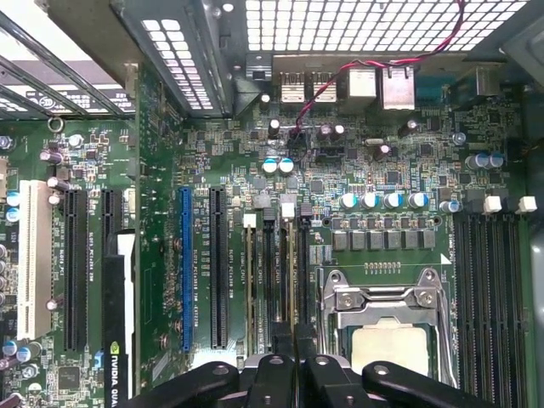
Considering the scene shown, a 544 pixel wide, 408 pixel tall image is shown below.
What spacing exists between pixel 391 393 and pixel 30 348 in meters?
0.195

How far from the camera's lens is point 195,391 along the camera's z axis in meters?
0.085

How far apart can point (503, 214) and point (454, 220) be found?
2.6 centimetres

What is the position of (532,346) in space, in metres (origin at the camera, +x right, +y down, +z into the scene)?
(0.154, 0.081, 0.196)

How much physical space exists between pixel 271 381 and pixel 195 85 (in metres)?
0.127

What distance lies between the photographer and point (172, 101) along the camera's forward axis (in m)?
0.166

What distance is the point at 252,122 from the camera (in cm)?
20.1

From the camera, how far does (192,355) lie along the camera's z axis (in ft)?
0.633

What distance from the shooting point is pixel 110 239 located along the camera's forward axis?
0.446 feet

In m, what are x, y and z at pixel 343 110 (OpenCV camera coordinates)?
(0.043, -0.058, 0.197)

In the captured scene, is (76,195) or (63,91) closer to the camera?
(63,91)

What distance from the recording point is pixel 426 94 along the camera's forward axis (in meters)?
0.199

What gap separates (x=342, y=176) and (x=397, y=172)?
0.033m

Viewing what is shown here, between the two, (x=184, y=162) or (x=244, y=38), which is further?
(x=184, y=162)

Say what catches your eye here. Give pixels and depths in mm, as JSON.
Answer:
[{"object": "slot rows", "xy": [269, 280], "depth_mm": 194}, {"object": "CPU socket", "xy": [388, 340], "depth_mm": 189}]

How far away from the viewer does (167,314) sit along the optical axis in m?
0.156

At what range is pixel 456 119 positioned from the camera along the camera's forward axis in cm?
20.5

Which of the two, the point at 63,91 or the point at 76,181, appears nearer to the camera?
the point at 63,91
